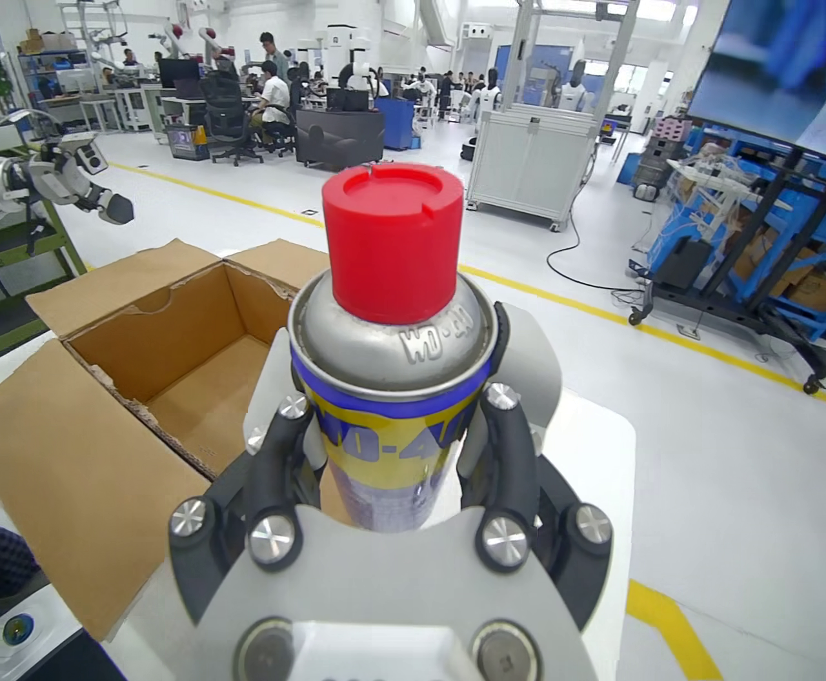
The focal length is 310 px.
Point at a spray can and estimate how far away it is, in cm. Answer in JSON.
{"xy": [393, 271], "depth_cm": 6.8}
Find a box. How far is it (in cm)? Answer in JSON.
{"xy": [78, 413], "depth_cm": 26.9}
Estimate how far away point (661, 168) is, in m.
4.000
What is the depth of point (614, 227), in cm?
296.4
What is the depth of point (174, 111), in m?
3.731
